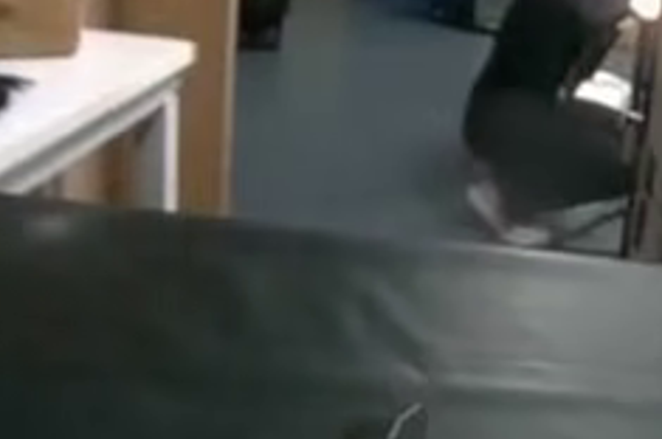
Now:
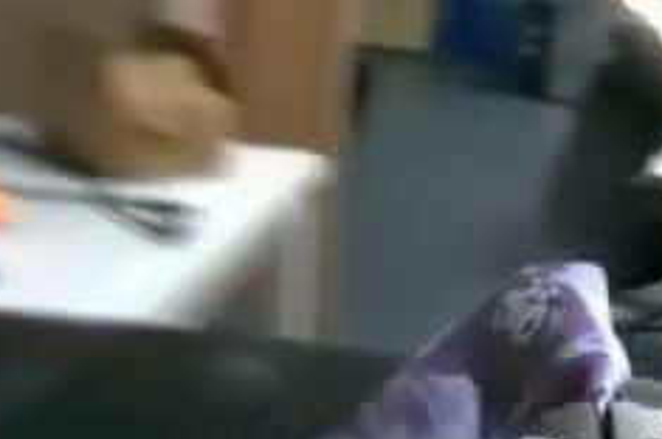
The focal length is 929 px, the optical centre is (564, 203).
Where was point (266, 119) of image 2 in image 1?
[149, 19]
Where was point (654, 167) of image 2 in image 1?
[573, 88]
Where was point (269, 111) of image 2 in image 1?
[156, 13]
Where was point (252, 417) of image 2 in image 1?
[44, 273]
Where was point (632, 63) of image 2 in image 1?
out of view
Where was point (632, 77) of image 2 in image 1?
out of view
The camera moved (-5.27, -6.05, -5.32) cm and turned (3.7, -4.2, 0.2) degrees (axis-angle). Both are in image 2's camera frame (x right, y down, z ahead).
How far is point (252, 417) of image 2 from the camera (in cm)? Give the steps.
Same point in image 1: (44, 273)
Lens distortion: small
With the camera's turn undone = (44, 273) rotated by (-3.7, 4.2, -0.2) degrees = (127, 332)
Parallax in x = 127 − 252 = -125 px
Pixels from centre = 127 − 564 = -437 px
Depth = (focal length × move right − pixels from centre × move ahead) / parallax = (929 × (-5.27) − (-437) × (-5.32)) / (-125) = (-4895.83 − 2324.84) / (-125) = -7220.67 / (-125) = 57.8 cm
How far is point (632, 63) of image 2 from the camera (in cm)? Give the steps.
Same point in image 1: out of view, so can't triangulate
Depth by eye ≈ 277.4 cm
